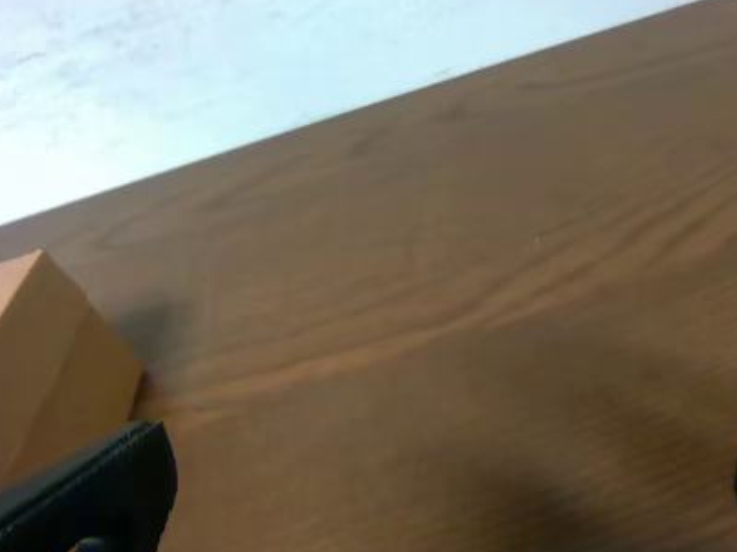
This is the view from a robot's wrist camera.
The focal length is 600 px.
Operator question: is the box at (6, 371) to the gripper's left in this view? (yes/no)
Yes.
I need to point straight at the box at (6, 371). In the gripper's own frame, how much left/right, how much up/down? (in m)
0.201 m to the left and 0.090 m down.
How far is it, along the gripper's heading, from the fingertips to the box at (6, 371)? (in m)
About 0.144 m.
